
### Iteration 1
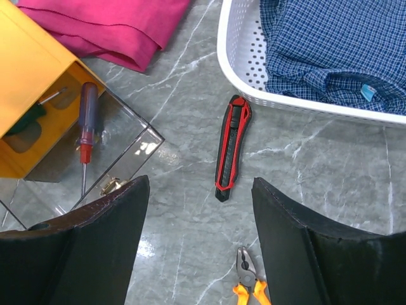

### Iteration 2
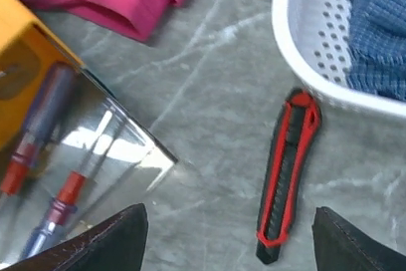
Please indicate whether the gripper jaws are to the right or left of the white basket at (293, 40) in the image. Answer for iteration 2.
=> Left.
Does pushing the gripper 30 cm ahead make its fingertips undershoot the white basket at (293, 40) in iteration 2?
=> No.
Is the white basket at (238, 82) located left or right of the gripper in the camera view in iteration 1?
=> Right.
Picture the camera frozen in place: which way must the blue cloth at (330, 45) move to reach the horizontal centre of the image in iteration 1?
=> Left.
